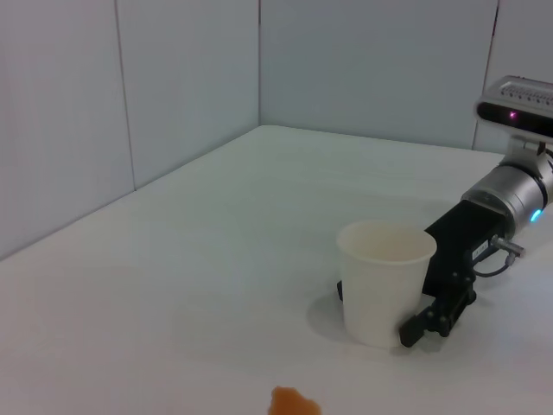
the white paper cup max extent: 9.7 cm
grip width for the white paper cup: 6.2 cm
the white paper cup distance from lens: 39.2 cm
